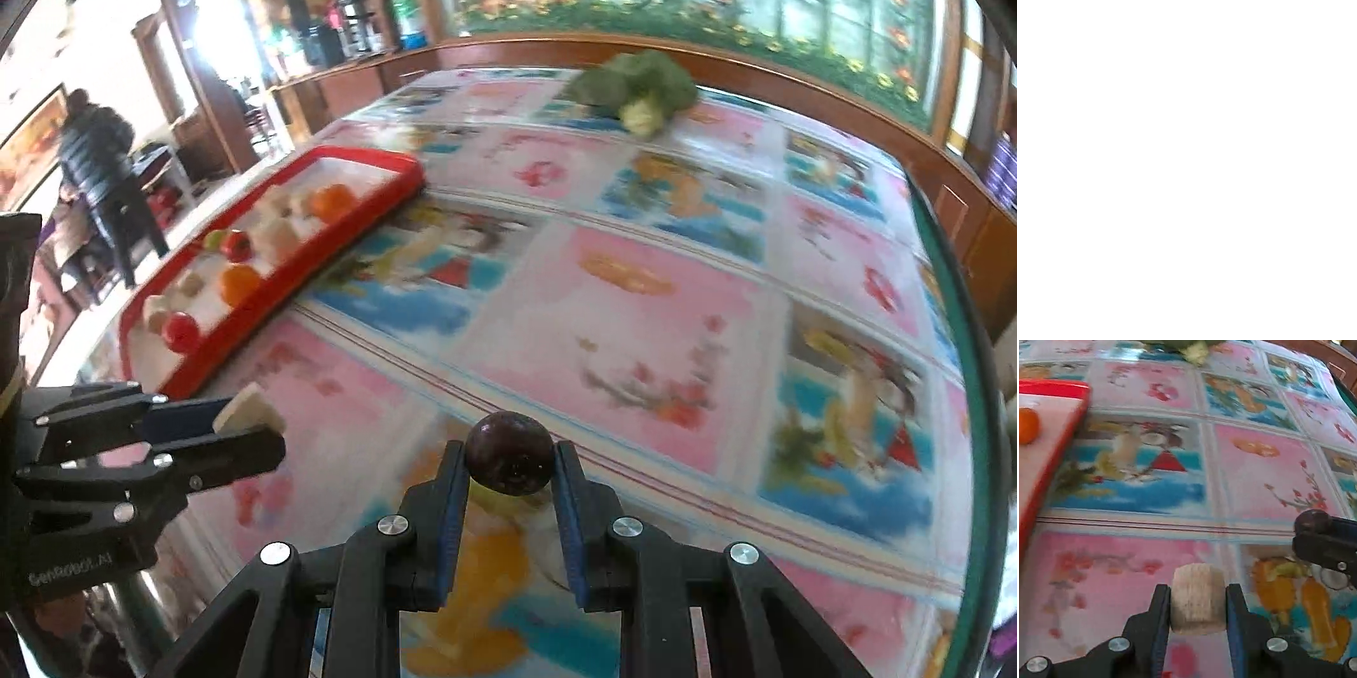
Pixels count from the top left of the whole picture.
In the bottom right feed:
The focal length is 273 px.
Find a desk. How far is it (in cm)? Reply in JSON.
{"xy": [1245, 465], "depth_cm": 25.5}
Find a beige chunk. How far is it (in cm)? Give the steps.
Pixel: (1197, 603)
Endpoints: (1170, 598), (1225, 598)
Size in pixels = 1225 − 1170 = 55 px
True size ≈ 2.2 cm
Distance from the camera = focal length × true size / size in pixels = 273 × 2.2 / 55 = 10.9 cm
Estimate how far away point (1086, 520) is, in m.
0.183
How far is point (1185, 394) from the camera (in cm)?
31.3
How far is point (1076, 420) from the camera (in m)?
0.211
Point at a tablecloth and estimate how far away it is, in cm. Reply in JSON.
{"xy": [1267, 482], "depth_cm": 24.9}
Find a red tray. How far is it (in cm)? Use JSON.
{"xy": [1032, 509], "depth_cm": 15.4}
